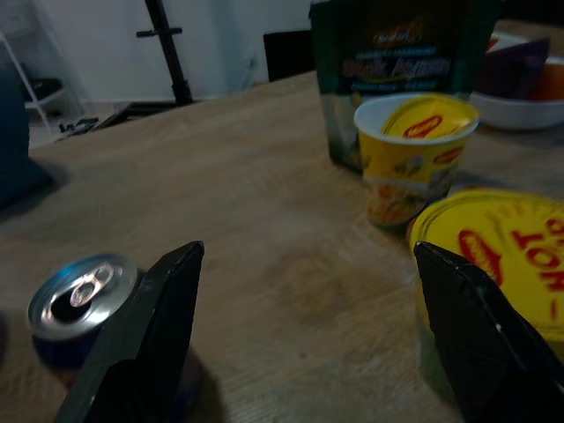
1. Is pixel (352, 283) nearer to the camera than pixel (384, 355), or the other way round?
pixel (384, 355)
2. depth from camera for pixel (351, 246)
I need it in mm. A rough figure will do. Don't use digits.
three hundred twenty-one millimetres
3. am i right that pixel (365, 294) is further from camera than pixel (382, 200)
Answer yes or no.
no
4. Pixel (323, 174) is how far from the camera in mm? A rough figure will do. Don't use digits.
four hundred thirty-eight millimetres
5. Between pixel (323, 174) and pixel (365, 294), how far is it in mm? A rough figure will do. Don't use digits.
two hundred two millimetres
